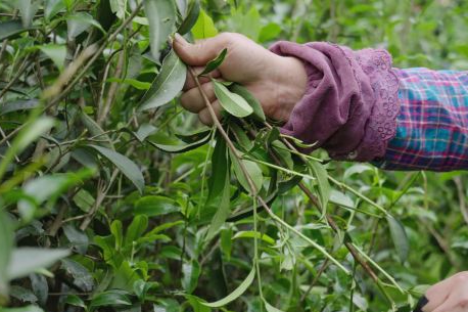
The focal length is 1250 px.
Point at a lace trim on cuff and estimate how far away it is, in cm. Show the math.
Position in the image: (380, 104)
Endpoints: (373, 159), (381, 49)
Apparent size = sqrt((381 - 373)^2 + (159 - 49)^2) = 110 px
Physical size ≈ 11.7 cm
Depth = focal length * physical size / apparent size = 1250 * 11.7 / 110 = 133.0 cm
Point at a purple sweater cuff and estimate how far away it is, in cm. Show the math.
Position in the image: (344, 99)
Endpoints: (311, 43), (378, 158)
Apparent size = sqrt((378 - 311)^2 + (158 - 43)^2) = 133 px
Physical size ≈ 13.8 cm
Depth = focal length * physical size / apparent size = 1250 * 13.8 / 133 = 129.7 cm
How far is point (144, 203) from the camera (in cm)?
128.0
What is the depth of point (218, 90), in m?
1.180
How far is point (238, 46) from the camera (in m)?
1.211
